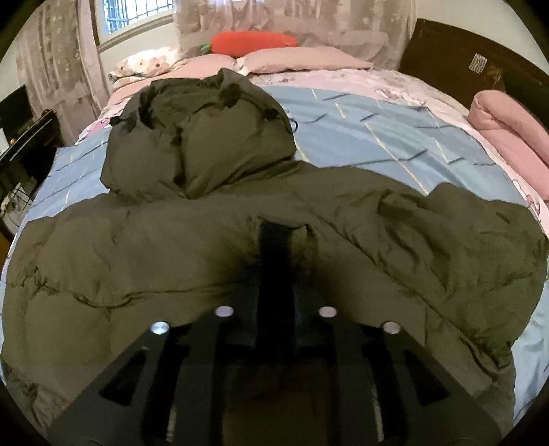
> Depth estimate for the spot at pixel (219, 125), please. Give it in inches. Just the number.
7.9
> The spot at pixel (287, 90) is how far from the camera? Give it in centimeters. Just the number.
50.9
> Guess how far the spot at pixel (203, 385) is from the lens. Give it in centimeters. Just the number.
4.2
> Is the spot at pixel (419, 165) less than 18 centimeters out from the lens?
Nope.
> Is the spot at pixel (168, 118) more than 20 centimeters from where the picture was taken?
Yep.
